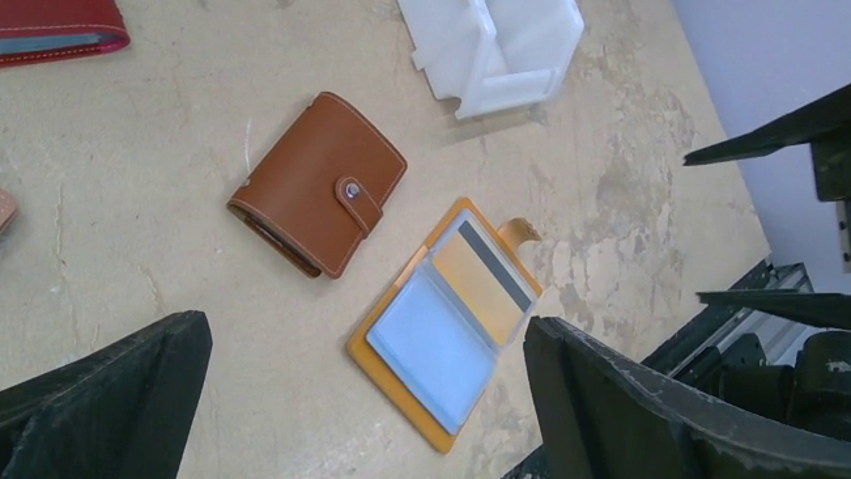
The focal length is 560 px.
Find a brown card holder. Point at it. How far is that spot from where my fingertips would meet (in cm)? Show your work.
Where the fingertips would meet: pixel (365, 326), depth ≈ 14.8 cm
Brown card holder: pixel (315, 190), depth ≈ 34.3 cm
Ahead = object depth - fingertip depth = 34.3 - 14.8 = 19.5 cm
Right of the fingertips ≈ -4.1 cm
Down from the fingertips ≈ -5.1 cm
Total distance = √(ahead² + right² + down²) = √(19.5² + (-4.1)² + (-5.1)²) = 20.6 cm
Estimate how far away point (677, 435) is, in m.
0.074
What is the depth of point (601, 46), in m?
0.605
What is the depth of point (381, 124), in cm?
41.0
